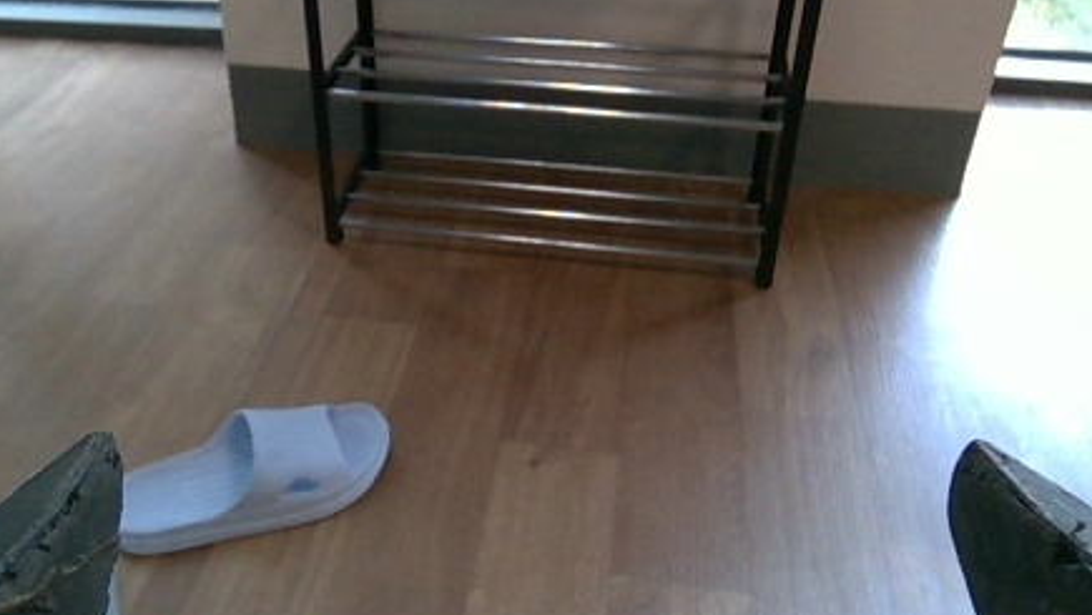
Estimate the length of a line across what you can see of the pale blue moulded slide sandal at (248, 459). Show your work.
Real span ≈ 10.2 cm
Opposite edges: (238, 411), (264, 531)
Span in pixels = √((264 - 238)² + (531 - 411)²) = 123 px
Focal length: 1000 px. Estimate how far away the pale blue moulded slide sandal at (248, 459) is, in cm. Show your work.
Distance from the camera = focal length × real span / span in pixels = 1000 × 10.2 / 123 = 82.9 cm
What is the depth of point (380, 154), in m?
1.287
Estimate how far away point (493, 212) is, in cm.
115.1
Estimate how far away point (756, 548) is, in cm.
75.3
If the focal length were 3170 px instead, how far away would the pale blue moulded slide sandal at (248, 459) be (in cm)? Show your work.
Distance from the camera = focal length × real span / span in pixels = 3170 × 10.2 / 123 = 262.9 cm
